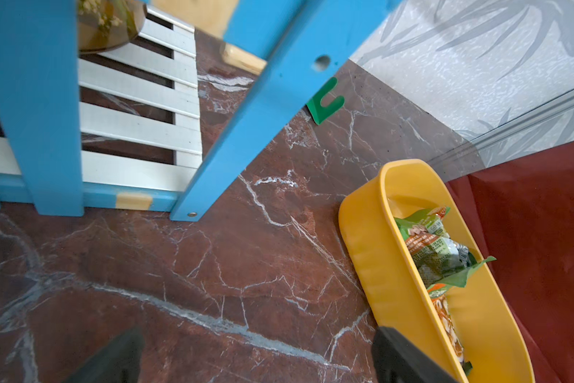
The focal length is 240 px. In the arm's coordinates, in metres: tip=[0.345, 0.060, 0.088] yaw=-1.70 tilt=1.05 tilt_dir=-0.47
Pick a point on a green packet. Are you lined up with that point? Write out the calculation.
Green packet: at (447, 263)
Where the gripper would land if it went straight down: (194, 341)
Gap right in the image ≈ 0.247 m
Gap up in the image ≈ 0.067 m
Image right, in the arm's axes = (cos(yaw), sin(yaw)) = (cos(-1.70), sin(-1.70)) = (-0.129, -0.992)
Image up, in the arm's axes = (-sin(yaw), cos(yaw)) = (0.992, -0.129)
Move = gap right × image right + gap up × image up = 0.247 × (-0.129, -0.992) + 0.067 × (0.992, -0.129) = (0.035, -0.254) m
Target = tip + move = (0.345, 0.060) + (0.035, -0.254) = (0.380, -0.194) m
Distance to move = √(0.035² + (-0.254)²) = 0.256 m
Lined up (within 0.02 m)? 0.256 ≥ 0.02, so no
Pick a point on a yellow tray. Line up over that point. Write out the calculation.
Yellow tray: at (408, 188)
Where the gripper would land if it went straight down: (194, 341)
Gap right in the image ≈ 0.255 m
Gap up in the image ≈ 0.165 m
Image right, in the arm's axes = (cos(yaw), sin(yaw)) = (cos(-1.70), sin(-1.70)) = (-0.129, -0.992)
Image up, in the arm's axes = (-sin(yaw), cos(yaw)) = (0.992, -0.129)
Move = gap right × image right + gap up × image up = 0.255 × (-0.129, -0.992) + 0.165 × (0.992, -0.129) = (0.131, -0.274) m
Target = tip + move = (0.345, 0.060) + (0.131, -0.274) = (0.476, -0.214) m
Distance to move = √(0.131² + (-0.274)²) = 0.304 m
Already lined up (within 0.02 m)? 0.304 ≥ 0.02, so no
